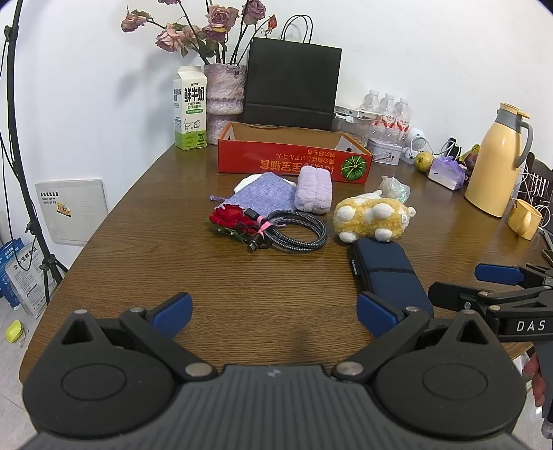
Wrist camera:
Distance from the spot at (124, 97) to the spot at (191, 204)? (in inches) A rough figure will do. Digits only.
25
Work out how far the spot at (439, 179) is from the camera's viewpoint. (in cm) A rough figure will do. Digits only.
66
